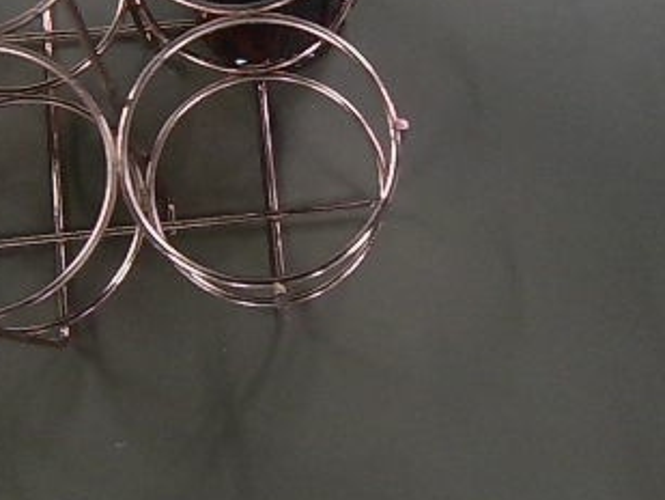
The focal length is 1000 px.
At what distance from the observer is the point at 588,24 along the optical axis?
0.44 m

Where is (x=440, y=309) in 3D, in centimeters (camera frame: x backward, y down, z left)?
(-41.7, 2.4, -4.5)

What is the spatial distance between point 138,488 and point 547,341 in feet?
0.57

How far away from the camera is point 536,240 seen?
1.386 feet

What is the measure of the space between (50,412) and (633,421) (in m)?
0.23

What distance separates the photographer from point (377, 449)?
40.8cm

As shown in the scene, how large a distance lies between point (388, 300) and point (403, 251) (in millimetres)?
22

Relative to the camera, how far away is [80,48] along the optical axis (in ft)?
1.41

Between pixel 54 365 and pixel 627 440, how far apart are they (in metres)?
0.23

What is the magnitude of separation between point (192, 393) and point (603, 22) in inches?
9.42

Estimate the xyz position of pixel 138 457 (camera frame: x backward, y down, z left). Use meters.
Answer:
(-0.405, 0.081, 0.076)

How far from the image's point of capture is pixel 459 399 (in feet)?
1.35

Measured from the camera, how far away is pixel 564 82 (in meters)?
0.43

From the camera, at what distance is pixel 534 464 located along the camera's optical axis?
0.41 metres

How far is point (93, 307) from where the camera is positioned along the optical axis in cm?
38.1

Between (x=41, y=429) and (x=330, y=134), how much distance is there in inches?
6.51

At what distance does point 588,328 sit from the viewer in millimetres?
417

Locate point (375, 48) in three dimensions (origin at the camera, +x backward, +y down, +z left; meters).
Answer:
(-0.433, -0.088, -0.019)
